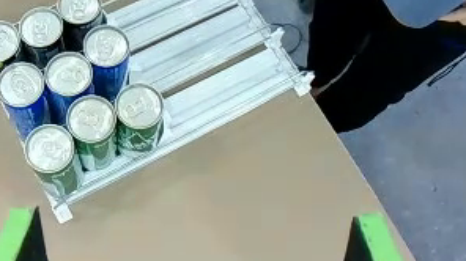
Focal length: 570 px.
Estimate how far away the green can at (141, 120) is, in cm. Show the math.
Actual span ≈ 4.8 cm
Edges: (117, 120), (162, 120)
Apparent span = 162 - 117 = 45 px
Depth = focal length · actual span / apparent span = 570 · 4.8 / 45 = 60.8 cm
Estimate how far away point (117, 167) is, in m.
0.70
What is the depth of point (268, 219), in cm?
69.6
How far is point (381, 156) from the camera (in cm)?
172.2
